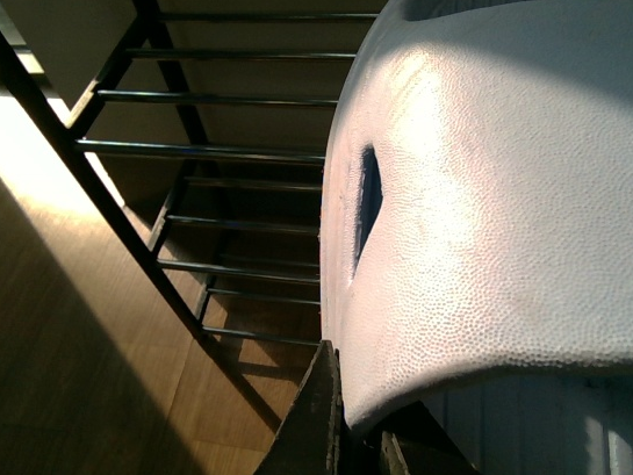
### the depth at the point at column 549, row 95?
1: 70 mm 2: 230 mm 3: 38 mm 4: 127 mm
1

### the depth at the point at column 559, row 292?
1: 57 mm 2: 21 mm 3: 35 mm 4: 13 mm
1

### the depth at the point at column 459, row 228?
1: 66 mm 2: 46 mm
1

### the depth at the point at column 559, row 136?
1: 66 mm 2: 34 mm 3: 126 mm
1

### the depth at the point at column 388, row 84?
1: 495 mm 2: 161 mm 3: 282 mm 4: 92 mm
4

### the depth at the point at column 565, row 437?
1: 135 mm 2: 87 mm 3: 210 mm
1

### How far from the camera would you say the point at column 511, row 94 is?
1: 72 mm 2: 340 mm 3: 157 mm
1

